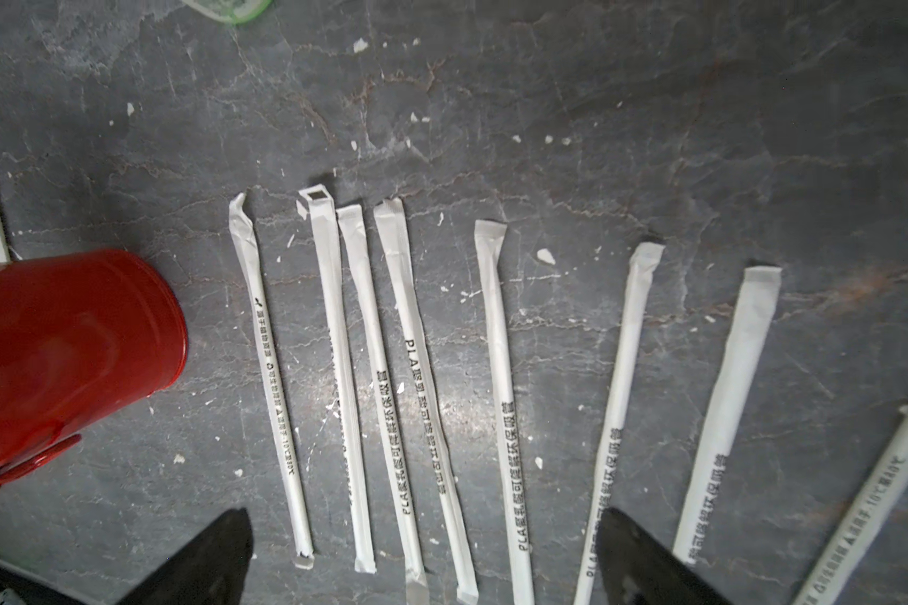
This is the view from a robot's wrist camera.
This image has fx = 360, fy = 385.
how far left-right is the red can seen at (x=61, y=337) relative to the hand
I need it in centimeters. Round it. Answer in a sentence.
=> Taken left-right from the claw, the red can seen at (x=61, y=337) is located 18 cm to the left.
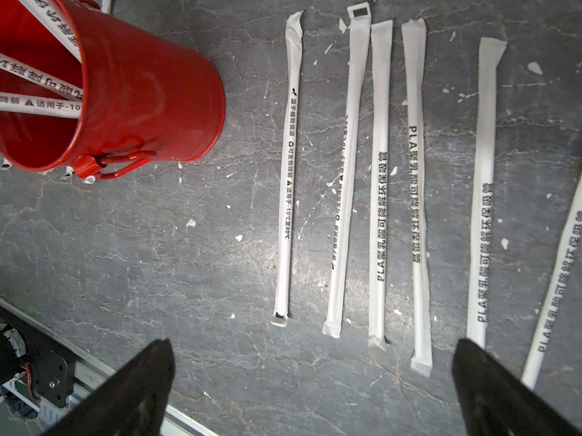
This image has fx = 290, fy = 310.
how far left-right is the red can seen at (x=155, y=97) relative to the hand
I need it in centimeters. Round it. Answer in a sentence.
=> Taken left-right from the claw, the red can seen at (x=155, y=97) is located 10 cm to the left.
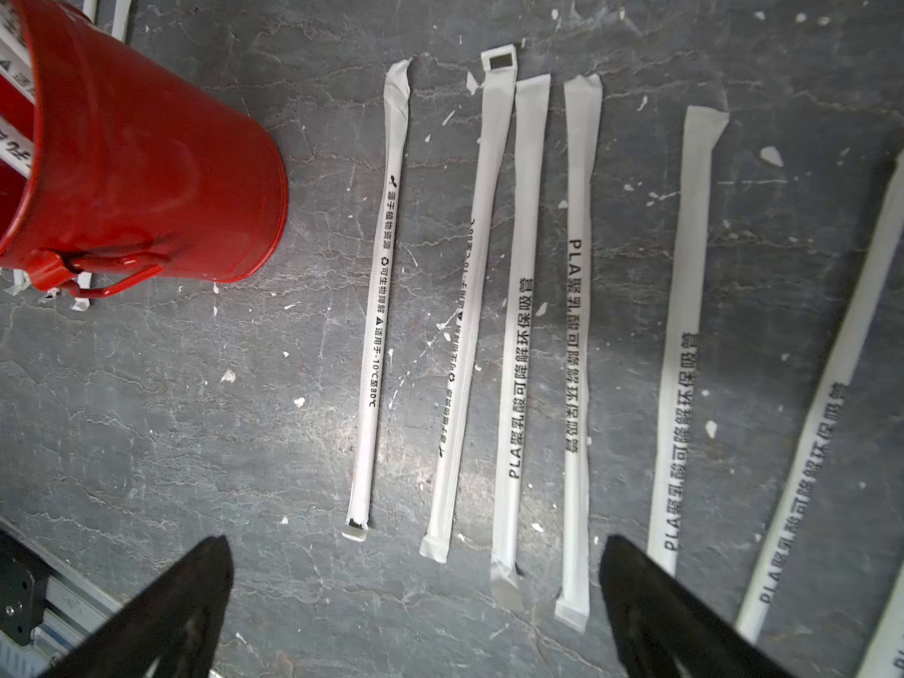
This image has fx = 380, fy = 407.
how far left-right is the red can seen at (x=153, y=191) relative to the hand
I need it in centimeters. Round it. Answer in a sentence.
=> Taken left-right from the claw, the red can seen at (x=153, y=191) is located 10 cm to the left.
